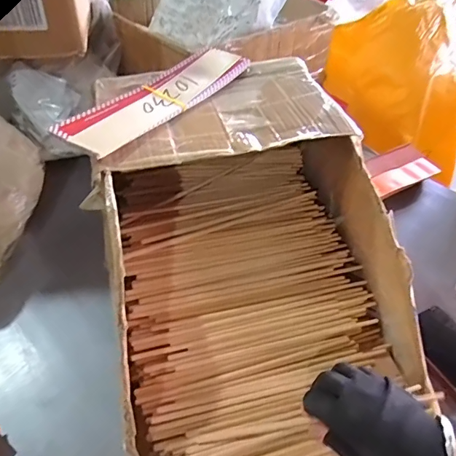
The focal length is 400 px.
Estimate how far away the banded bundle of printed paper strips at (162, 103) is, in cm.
49.5
